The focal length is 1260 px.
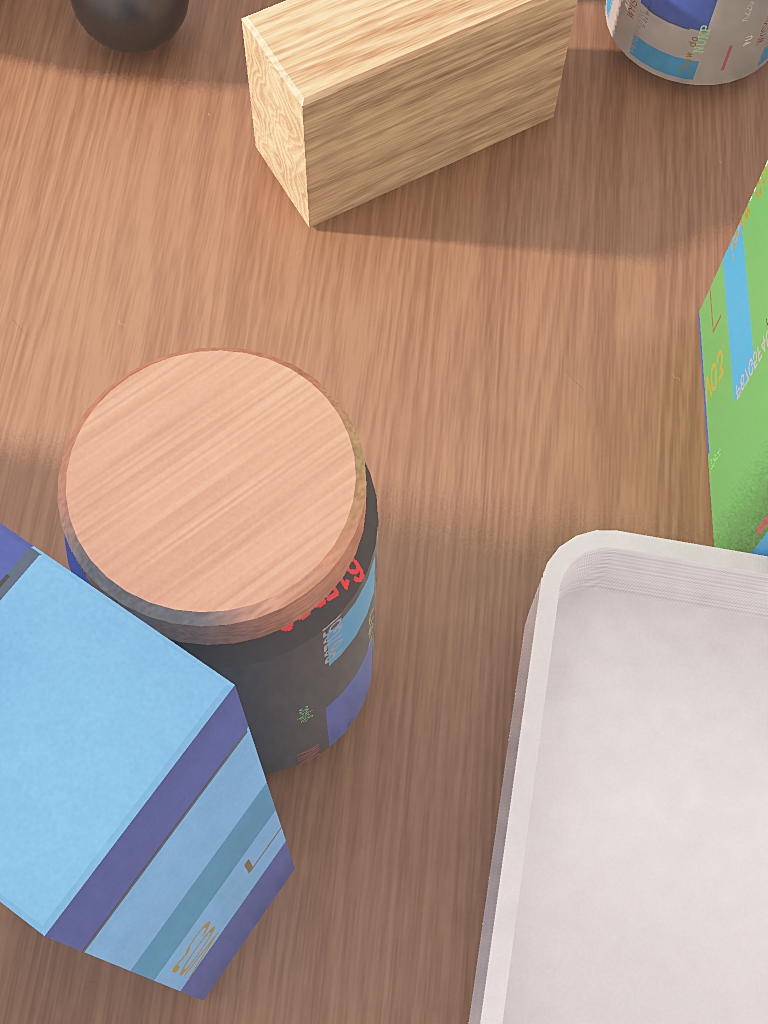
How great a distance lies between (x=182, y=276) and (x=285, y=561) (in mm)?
195

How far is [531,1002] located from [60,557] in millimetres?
176

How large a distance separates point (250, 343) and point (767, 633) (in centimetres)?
17.6

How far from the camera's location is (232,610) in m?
0.226

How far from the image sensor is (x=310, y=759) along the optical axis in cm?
33.2

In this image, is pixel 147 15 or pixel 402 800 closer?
pixel 402 800

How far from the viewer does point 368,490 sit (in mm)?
256

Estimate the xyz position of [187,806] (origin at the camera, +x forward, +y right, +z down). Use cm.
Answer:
(18.3, -2.9, 4.3)

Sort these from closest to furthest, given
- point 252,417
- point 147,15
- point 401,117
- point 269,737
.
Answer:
point 252,417
point 269,737
point 401,117
point 147,15

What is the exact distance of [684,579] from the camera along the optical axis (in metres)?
0.338

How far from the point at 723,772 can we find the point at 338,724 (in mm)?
104

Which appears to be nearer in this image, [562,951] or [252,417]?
[252,417]

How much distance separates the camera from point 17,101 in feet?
1.400

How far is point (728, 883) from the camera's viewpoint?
1.064 feet

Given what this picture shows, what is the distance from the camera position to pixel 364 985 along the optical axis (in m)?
0.316

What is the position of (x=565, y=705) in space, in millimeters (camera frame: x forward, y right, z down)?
(342, 49, 53)

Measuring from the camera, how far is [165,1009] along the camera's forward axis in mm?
313
